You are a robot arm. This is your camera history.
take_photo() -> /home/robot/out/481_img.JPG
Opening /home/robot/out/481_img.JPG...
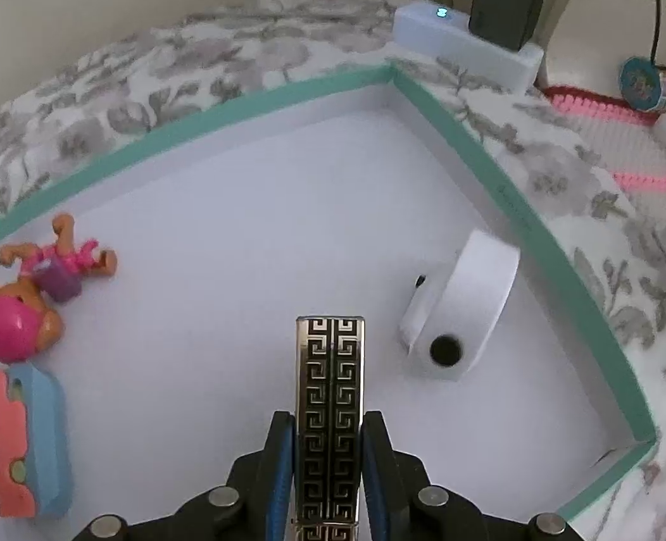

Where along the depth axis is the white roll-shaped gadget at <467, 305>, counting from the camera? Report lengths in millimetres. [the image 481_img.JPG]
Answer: 110
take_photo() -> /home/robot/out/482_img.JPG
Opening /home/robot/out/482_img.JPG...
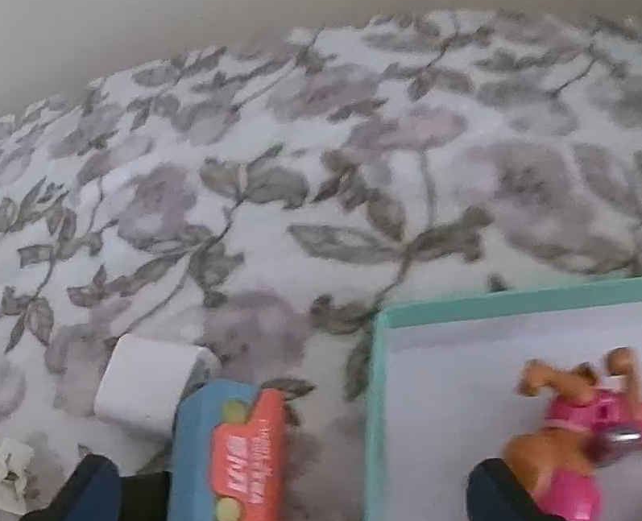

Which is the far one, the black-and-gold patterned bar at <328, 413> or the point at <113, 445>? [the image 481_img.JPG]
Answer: point at <113, 445>
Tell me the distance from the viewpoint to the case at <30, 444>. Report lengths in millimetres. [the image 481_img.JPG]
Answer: 114
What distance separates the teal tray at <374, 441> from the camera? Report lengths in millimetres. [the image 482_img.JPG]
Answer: 155
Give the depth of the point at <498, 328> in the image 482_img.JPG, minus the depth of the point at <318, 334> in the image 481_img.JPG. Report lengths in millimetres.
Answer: 75
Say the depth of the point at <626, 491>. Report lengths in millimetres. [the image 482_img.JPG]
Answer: 144
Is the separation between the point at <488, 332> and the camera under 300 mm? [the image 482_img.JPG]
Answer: Yes
